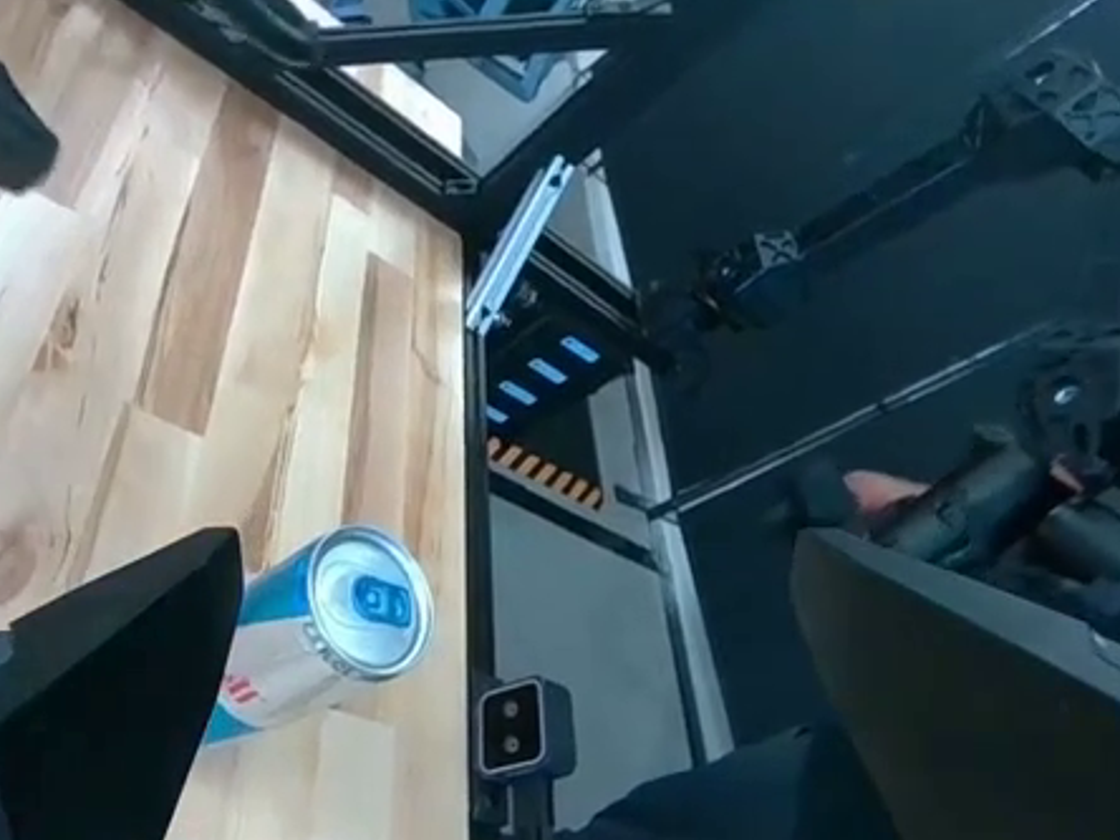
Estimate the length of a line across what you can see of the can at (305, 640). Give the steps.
Physical span: about 4.9 cm
Opposite edges: (274, 568), (333, 701)
Apparent span = sqrt((333 - 274)^2 + (701 - 568)^2) = 145 px
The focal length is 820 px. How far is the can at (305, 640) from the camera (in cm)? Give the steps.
Distance = focal length * physical span / apparent span = 820 * 4.9 / 145 = 27.7 cm
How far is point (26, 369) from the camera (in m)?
0.377
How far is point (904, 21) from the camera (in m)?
2.393
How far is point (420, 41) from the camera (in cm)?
57.5
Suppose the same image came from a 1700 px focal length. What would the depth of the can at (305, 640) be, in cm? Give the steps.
Distance = focal length * physical span / apparent span = 1700 * 4.9 / 145 = 57.4 cm
